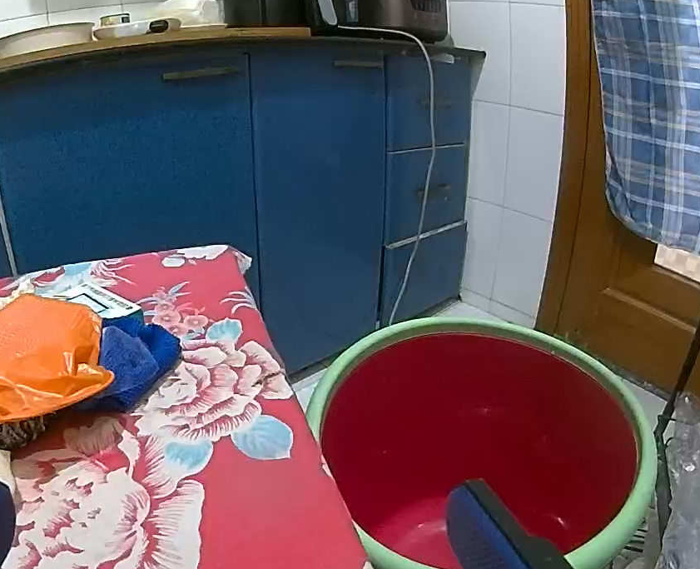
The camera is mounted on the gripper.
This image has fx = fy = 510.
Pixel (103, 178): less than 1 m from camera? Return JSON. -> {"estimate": true}
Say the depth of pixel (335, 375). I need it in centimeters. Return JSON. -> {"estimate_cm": 37.1}
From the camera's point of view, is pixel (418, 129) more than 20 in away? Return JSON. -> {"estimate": true}
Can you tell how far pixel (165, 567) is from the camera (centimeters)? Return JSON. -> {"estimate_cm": 19.2}
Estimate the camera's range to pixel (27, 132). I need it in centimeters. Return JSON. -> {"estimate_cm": 61.6}
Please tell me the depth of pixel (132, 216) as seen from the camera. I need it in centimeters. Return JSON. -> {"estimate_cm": 78.9}
